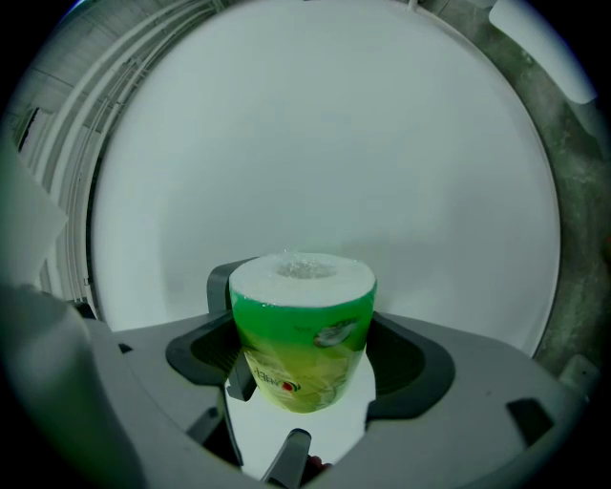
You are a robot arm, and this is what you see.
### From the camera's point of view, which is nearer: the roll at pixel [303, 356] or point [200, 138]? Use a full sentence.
Looking at the roll at pixel [303, 356] and point [200, 138], what sits nearer the lens is the roll at pixel [303, 356].

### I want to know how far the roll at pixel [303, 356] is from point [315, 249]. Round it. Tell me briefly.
Straight-line distance, the roll at pixel [303, 356] to point [315, 249]: 0.14 meters.

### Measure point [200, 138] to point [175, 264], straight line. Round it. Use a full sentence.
Going straight from point [200, 138] to point [175, 264] covers 0.25 meters.

